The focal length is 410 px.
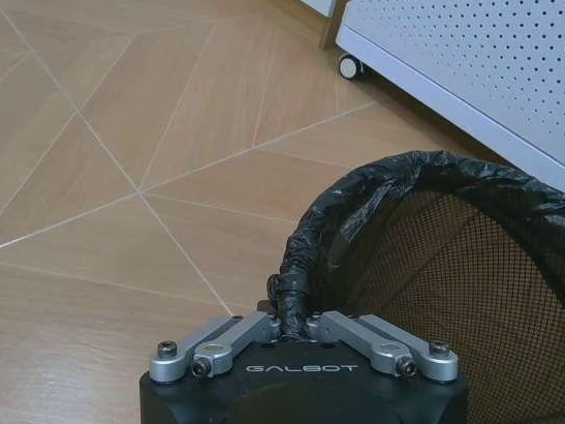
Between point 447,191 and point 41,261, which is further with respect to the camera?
point 41,261

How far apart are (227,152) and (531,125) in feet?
1.524

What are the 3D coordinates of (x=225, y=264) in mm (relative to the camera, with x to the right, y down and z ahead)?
(-71, 66, 506)

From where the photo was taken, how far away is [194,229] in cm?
53.0

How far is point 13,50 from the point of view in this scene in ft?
2.307

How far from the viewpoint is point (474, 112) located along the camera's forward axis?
67.9cm

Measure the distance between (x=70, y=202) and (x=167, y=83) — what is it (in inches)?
12.28

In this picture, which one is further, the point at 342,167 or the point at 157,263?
the point at 342,167

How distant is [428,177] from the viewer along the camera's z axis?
9.15 inches

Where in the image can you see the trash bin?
[452, 271]

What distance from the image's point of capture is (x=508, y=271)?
0.829 feet

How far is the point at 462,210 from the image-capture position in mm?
248

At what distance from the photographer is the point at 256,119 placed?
28.05 inches

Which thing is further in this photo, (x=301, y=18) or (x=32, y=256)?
(x=301, y=18)

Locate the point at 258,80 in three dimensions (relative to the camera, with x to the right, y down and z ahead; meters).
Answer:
(-0.047, -0.257, 0.792)

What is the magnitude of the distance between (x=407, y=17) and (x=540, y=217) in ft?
1.906

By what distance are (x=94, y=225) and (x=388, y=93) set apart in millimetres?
633

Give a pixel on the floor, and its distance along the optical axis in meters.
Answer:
(92, 167), 0.561 meters

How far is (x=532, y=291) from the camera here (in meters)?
0.247
